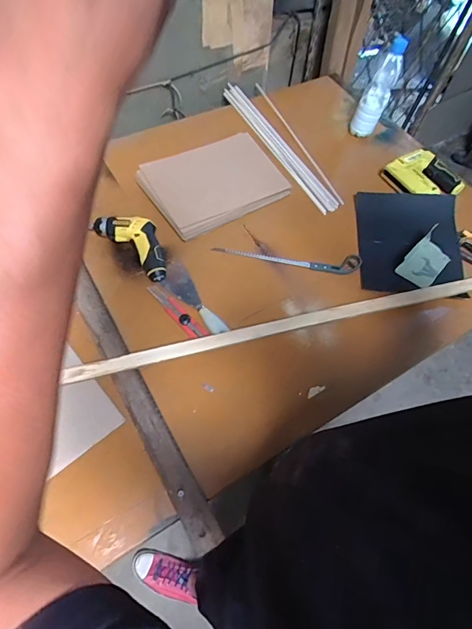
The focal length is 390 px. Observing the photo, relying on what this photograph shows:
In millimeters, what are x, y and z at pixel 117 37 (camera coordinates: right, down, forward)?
(-47, -110, 154)

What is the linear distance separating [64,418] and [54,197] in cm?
57.7

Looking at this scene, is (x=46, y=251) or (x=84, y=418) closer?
(x=46, y=251)

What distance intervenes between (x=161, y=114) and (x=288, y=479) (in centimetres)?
101.7

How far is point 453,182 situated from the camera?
0.985m

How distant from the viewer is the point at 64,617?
16.0cm

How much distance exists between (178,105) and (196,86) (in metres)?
0.070

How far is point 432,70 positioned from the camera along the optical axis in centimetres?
198.6

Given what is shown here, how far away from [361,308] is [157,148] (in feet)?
2.354

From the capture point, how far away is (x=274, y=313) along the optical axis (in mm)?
823

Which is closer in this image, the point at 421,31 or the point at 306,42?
the point at 306,42

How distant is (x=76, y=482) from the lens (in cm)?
61.3

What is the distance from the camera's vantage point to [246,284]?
852 millimetres

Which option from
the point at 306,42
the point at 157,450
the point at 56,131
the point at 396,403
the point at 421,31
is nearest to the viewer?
the point at 56,131

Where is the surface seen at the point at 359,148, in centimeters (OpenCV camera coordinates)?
(33.8, -45.7, 108.9)

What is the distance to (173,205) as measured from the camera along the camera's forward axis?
850 mm

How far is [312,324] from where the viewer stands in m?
0.761

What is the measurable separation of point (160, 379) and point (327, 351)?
32.7 cm

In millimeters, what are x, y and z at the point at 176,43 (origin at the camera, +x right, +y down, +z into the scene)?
(-158, -714, 1030)

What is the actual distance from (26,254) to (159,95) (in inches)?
41.09

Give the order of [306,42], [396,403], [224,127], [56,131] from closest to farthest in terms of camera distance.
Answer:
[56,131], [224,127], [306,42], [396,403]

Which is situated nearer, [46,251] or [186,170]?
[46,251]

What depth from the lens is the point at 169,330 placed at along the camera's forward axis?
29.47 inches
